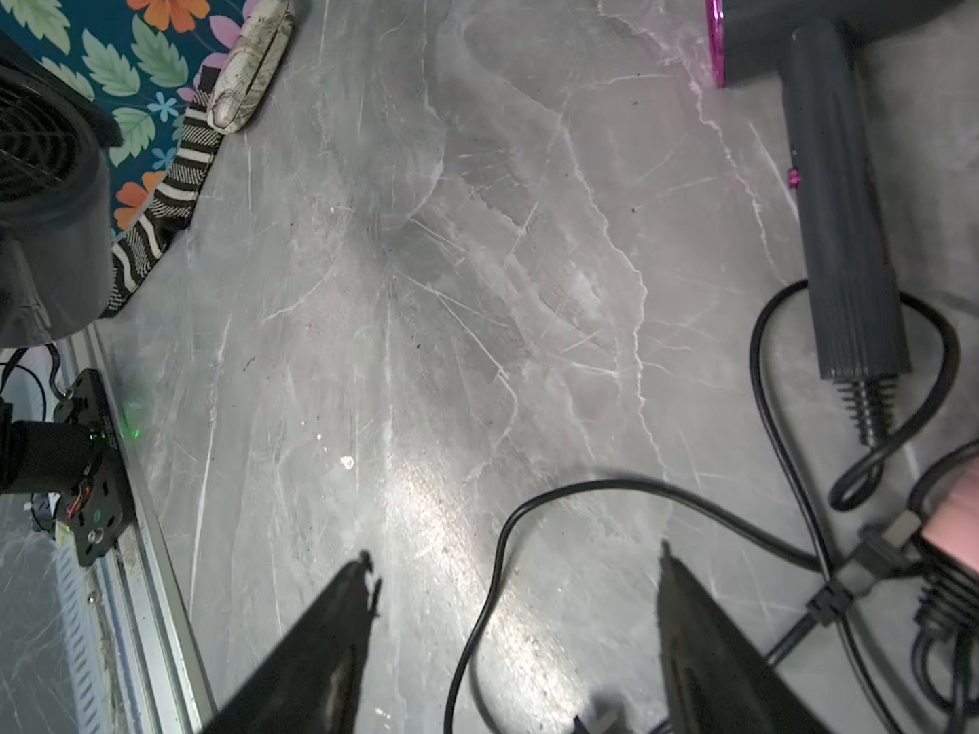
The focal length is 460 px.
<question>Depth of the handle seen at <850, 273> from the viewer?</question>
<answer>Around 205 millimeters.</answer>
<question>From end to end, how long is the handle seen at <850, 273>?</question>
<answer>Around 159 millimeters.</answer>
